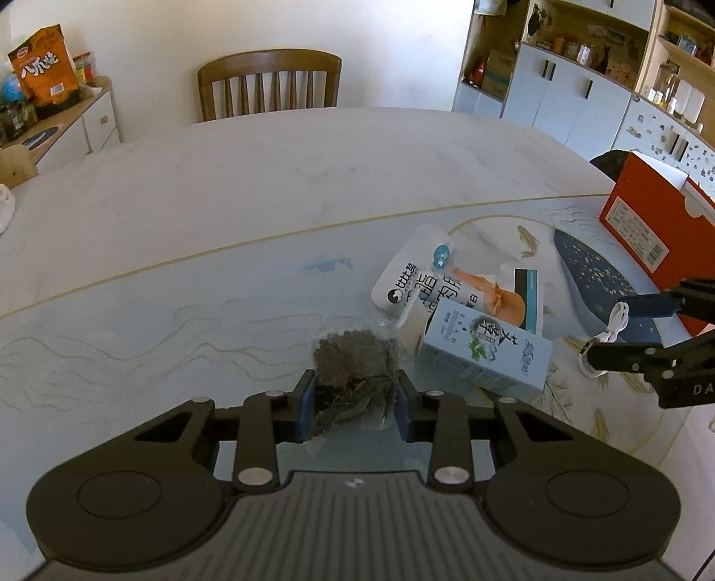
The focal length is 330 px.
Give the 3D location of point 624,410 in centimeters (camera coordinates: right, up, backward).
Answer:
(19.3, -8.0, -17.2)

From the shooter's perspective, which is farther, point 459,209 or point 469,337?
point 459,209

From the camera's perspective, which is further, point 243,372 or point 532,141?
point 532,141

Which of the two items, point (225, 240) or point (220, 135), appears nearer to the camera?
point (225, 240)

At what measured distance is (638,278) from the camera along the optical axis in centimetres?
27.9

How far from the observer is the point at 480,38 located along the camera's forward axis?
212.9 centimetres

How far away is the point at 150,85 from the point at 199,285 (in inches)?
38.69

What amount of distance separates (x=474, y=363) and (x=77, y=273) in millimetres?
298

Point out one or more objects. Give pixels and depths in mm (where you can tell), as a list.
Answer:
- wooden chair [269, 62]: 818 mm
- light blue carton [486, 349]: 159 mm
- cable [603, 339]
- white snack pouch [442, 281]: 205 mm

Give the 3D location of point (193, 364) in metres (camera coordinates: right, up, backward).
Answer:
(-0.092, -0.037, -0.174)

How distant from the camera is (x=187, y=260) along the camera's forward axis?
0.23 metres

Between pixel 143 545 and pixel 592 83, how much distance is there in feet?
8.20

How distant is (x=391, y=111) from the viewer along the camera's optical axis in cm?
48.7

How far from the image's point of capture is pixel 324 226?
0.26 meters

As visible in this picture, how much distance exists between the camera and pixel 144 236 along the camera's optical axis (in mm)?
241

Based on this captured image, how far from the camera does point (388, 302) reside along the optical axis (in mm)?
207

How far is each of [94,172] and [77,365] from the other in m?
0.30

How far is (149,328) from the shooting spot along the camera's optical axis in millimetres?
185
